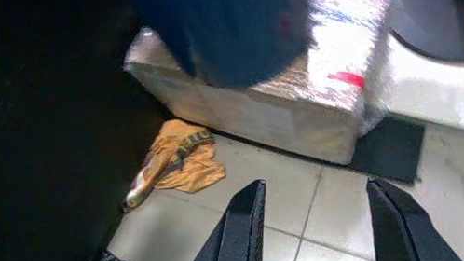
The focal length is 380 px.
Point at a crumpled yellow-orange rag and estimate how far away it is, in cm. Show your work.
Location: (177, 161)
Opposite edges: (161, 128), (176, 189)
Apparent size = √((176 - 161)² + (189 - 128)²) = 63 px
True size ≈ 13.6 cm
Depth = focal length · true size / apparent size = 380 · 13.6 / 63 = 82.0 cm
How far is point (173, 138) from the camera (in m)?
0.79
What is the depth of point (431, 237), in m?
0.08
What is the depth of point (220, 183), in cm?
79.1
